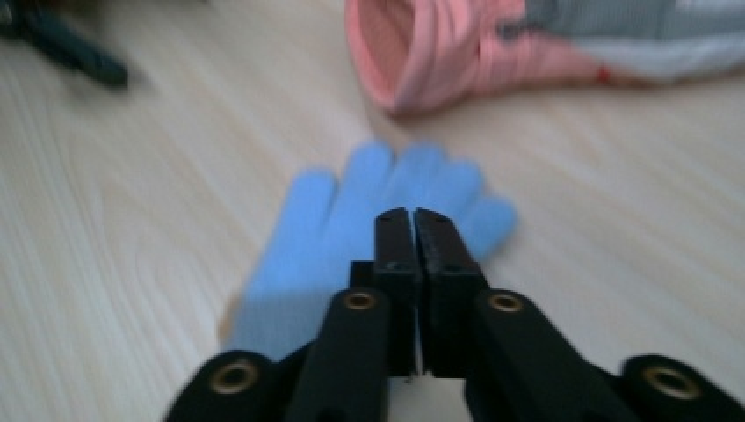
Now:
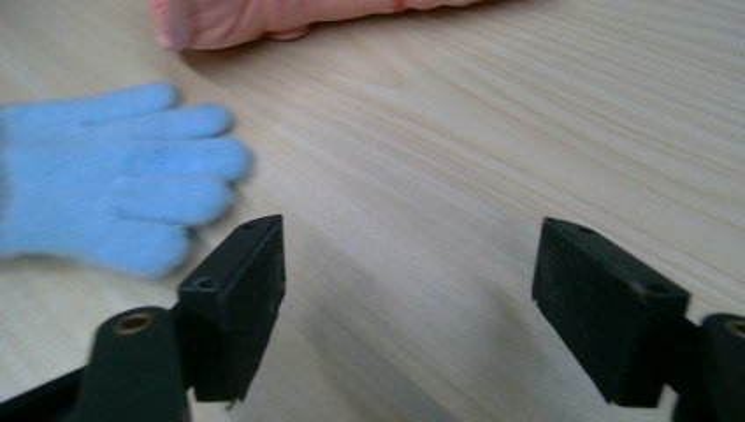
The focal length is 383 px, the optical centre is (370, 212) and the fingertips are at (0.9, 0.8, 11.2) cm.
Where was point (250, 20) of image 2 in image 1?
[465, 85]
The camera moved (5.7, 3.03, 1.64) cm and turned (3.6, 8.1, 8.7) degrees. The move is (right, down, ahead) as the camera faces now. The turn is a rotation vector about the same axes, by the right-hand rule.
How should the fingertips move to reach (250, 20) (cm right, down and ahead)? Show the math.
Same point in image 1: (465, 85)
Lens distortion: small
Corrected for the turn = (465, 85) rotated by (-3.6, -8.1, -8.7) degrees = (391, 105)
Disparity in x = 391 - 250 = 141 px
Pixels from centre = 391 - 370 = 21 px
Depth = (focal length × move right - pixels from centre × move ahead) / disparity = (383 × 5.7 - 21 × 1.64) / 141 = (2183.1 - 34.44) / 141 = 2148.66 / 141 = 15.2 cm
Right of the camera = (x - centre x) × depth / focal length = (250 - 370) × 15.2 / 383 = -4.8 cm
Down from the camera = (y - centre y) × depth / focal length = (20 - 212) × 15.2 / 383 = -7.6 cm
From the fingertips = (right, down, depth) - fingertips = (-4.8, -7.6, 15.2) - (0.9, 0.8, 11.2) = (-5.7, -8.4, 4.0) cm
Between the fingers? no
